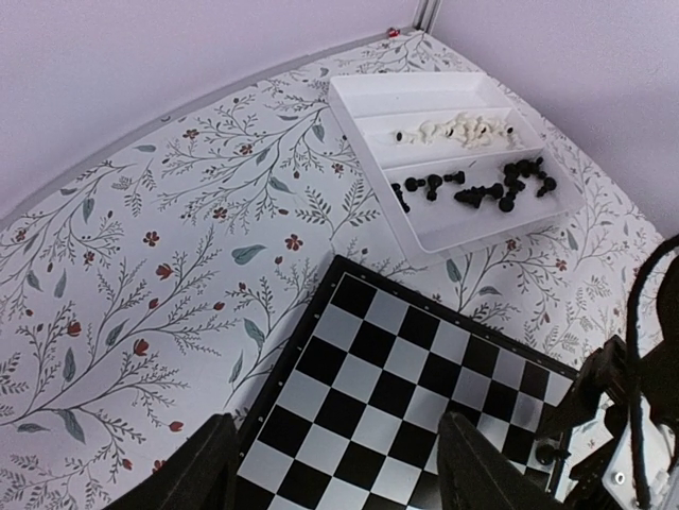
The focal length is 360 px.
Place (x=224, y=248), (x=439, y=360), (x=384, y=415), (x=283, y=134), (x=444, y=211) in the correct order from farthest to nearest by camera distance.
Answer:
1. (x=283, y=134)
2. (x=444, y=211)
3. (x=224, y=248)
4. (x=439, y=360)
5. (x=384, y=415)

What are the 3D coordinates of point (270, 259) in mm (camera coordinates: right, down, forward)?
(-61, 9, 330)

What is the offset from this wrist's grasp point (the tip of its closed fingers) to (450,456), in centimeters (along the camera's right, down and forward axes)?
(3.0, 0.3, -1.1)

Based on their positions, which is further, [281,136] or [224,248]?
[281,136]

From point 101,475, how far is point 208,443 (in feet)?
0.832

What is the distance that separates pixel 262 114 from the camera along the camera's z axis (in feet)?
1.386

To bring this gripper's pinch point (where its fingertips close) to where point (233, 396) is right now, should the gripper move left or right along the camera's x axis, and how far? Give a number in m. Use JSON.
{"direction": "left", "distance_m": 0.083}

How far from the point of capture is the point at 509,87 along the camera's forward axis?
1.936 feet

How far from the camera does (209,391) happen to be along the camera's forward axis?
10.47 inches

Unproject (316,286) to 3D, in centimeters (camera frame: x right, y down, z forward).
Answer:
(-1.8, 3.3, 32.4)

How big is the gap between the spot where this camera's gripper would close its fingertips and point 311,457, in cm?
17.8

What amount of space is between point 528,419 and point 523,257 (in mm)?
181

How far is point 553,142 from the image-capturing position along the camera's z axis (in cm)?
49.4

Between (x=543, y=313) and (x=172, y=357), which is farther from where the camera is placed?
(x=543, y=313)

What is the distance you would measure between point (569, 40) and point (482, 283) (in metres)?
0.465

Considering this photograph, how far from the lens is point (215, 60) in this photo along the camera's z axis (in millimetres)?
424

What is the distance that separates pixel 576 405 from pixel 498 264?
19.3 cm

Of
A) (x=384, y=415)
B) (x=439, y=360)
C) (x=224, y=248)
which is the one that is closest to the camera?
(x=384, y=415)

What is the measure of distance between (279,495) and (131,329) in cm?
18.6

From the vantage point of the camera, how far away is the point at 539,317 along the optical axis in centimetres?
34.0

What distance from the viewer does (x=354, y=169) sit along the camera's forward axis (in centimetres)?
39.8

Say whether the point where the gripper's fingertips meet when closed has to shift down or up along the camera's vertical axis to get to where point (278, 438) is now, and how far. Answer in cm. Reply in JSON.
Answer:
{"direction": "down", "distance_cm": 8.8}

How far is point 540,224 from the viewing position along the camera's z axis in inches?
15.32

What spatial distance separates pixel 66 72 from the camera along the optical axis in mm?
281

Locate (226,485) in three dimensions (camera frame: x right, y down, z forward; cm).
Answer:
(-3.0, 6.5, 8.3)

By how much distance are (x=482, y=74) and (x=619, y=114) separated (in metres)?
0.250

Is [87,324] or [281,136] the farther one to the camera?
[281,136]
